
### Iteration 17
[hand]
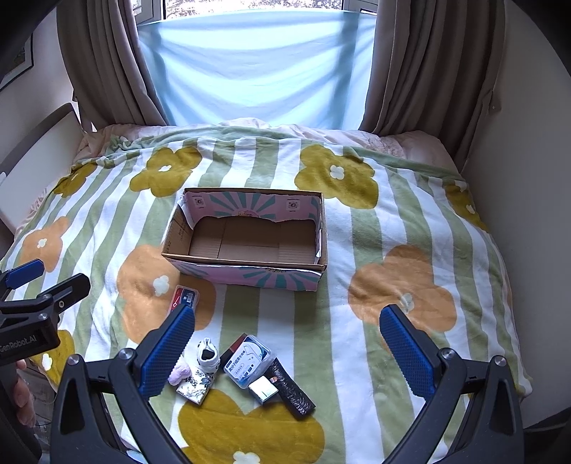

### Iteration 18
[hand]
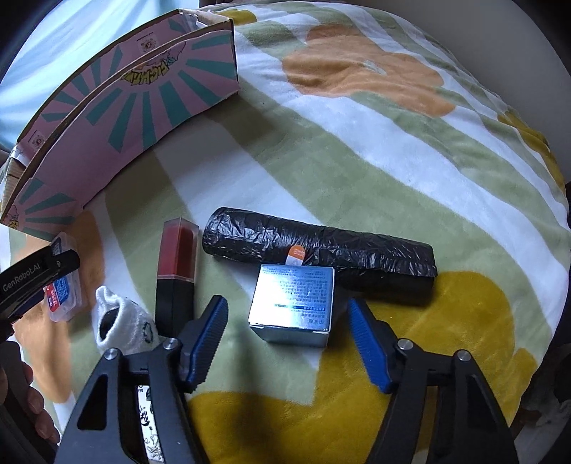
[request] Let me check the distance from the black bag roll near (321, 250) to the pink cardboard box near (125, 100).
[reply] 8.1 inches
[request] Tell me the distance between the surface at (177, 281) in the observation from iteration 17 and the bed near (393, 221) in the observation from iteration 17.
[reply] 21.1 inches
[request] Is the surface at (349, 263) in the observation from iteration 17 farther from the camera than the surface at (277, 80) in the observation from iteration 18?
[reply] yes
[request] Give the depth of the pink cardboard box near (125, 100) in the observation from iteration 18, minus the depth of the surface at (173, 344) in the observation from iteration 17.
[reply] 1.3 inches
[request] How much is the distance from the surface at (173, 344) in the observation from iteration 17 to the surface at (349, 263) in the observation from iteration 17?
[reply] 17.3 inches
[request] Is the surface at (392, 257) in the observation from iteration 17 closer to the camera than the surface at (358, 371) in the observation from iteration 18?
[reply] no
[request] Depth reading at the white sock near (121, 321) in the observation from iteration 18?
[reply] 3.4 inches
